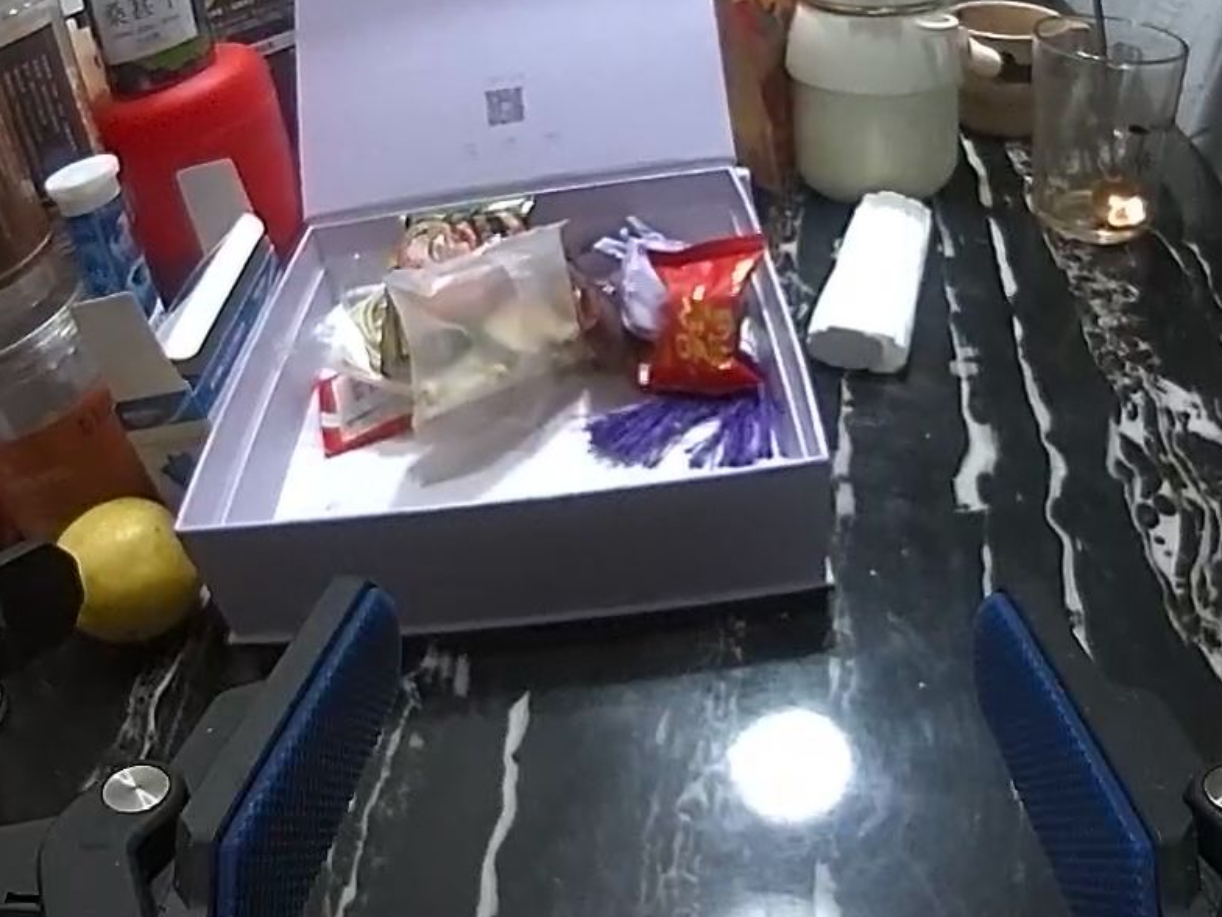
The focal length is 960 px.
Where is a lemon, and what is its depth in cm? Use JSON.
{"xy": [134, 568], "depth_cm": 29.4}
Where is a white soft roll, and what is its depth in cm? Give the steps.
Position in the image: (872, 284)
Endpoints: (828, 275), (920, 291)
Size in pixels = √((920 − 828)² + (291 − 275)²) = 93 px
Physical size ≈ 4.4 cm
Depth = focal length × physical size ÷ size in pixels = 960 × 4.4 ÷ 93 = 45.4 cm
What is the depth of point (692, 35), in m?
0.474
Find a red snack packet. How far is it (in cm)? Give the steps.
Position in the image: (703, 315)
Endpoints: (700, 396), (702, 242)
Size in pixels = √((702 − 700)² + (396 − 242)²) = 154 px
Physical size ≈ 6.6 cm
Depth = focal length × physical size ÷ size in pixels = 960 × 6.6 ÷ 154 = 41.1 cm
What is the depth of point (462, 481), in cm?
38.0
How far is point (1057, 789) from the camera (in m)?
0.088
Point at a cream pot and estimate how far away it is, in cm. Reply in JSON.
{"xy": [872, 58], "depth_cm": 48.1}
